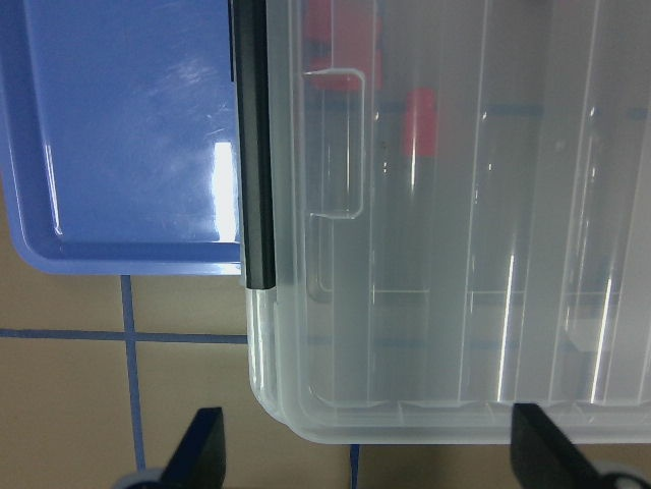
Q1. How much distance lies between the spot at pixel (118, 396) and the spot at pixel (79, 20), point to point?
a: 11.6 cm
b: 20.9 cm
c: 37.6 cm
A1. c

Q2. What distance is there between the spot at pixel (180, 314) and the spot at pixel (199, 447)?
a: 72.6 cm
b: 20.5 cm
c: 38.6 cm
A2. c

Q3. What's the distance to the spot at pixel (117, 201) from the camera position?
a: 45.6 cm
b: 22.4 cm
A3. a

